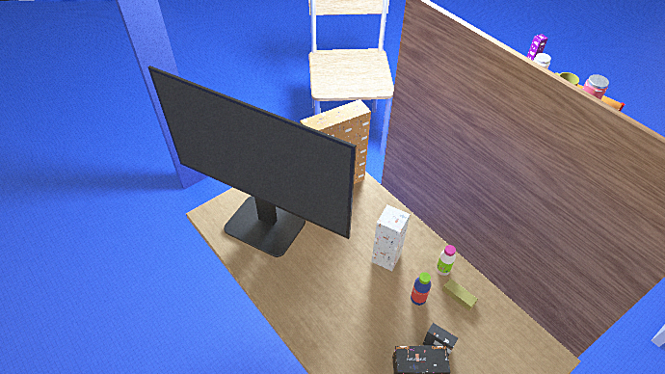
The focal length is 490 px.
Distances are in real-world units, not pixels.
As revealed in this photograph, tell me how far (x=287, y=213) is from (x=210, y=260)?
101.0cm

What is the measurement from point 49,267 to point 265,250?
1501mm

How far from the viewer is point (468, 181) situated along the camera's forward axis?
186.4 centimetres

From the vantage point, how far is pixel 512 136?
62.25 inches

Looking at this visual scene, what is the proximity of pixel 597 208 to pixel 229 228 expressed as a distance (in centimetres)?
112.0

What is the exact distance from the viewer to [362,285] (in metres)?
1.430

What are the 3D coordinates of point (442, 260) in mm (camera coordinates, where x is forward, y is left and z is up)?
(1405, -318, -213)

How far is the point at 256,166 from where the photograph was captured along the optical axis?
1336 mm

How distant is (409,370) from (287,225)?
23.21 inches

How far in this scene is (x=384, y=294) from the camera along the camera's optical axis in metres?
1.413

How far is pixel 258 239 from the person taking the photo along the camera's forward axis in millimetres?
1519

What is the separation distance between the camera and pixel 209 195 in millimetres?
2707

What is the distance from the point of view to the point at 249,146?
1.289m

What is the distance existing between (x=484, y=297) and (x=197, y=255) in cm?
153.1

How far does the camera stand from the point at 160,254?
2.457 metres

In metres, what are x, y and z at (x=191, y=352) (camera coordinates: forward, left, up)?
(2.140, 0.618, -0.723)

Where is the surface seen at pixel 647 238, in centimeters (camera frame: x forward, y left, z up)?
(136.5, -88.7, -14.6)

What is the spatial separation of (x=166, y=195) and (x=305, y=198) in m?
1.613
